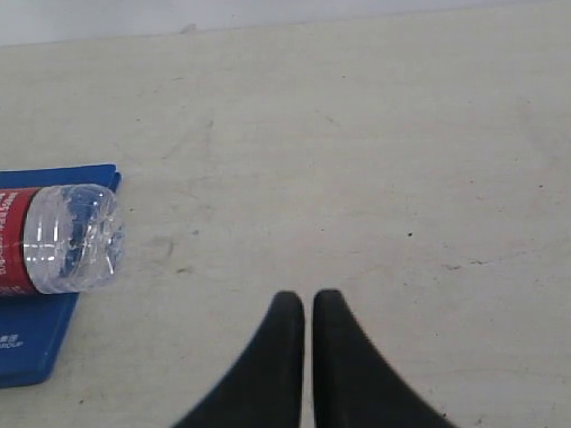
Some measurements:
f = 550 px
Operator: How distant is point <278, 222> from point <517, 281>?
a) 10.2 cm b) 15.8 cm
Robot: b
Operator: In terms of depth, which comes first from the camera: point <480, 427> or point <278, 222>?
a) point <278, 222> b) point <480, 427>
Robot: b
Operator: I want the depth gap: how far behind point <438, 314> is point <422, 165>?
a) 10.1 cm b) 24.9 cm c) 6.5 cm d) 15.9 cm
Robot: a
Operator: How far do you reckon point <88, 65> is from point <438, 314>?
a) 169.6 cm b) 91.9 cm c) 49.8 cm
Robot: c
Operator: Give me the difference in range between point <20, 179> and point <517, 281>, the first being farther.
a) 13.3 cm b) 6.4 cm c) 3.1 cm
Robot: a
Operator: From the viewpoint of this shot, is point <88, 65> under 100 cm away?
a) No b) Yes
Robot: b
Operator: need distance point <480, 427> to point <20, 179>
a) 37.7 cm b) 17.8 cm c) 80.0 cm d) 169.4 cm
Robot: a
